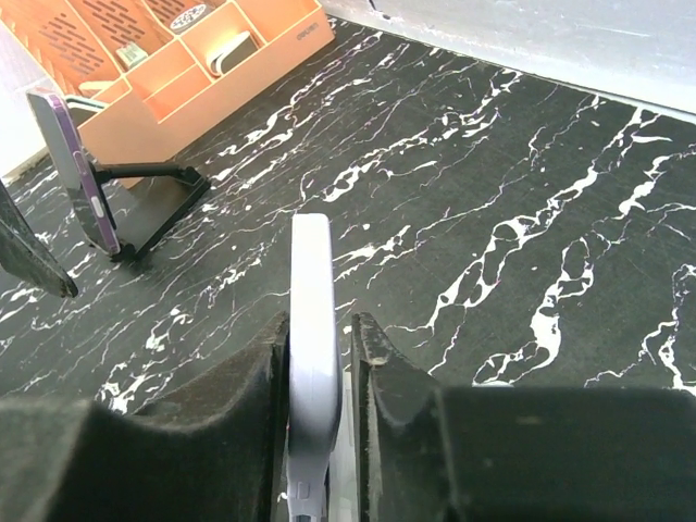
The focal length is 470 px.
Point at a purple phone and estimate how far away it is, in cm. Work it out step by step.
Pixel: (49, 108)
Edge pixels: (41, 91), (109, 253)
Apparent size = √((109 - 41)² + (253 - 91)²) = 176 px
Actual size ≈ 15.0 cm
Distance = focal length × actual size / apparent size = 470 × 15.0 / 176 = 40.1 cm
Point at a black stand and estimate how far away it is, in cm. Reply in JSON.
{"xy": [171, 189], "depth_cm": 51.5}
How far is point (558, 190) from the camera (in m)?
0.315
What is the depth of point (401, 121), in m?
0.433
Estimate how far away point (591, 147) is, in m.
0.326
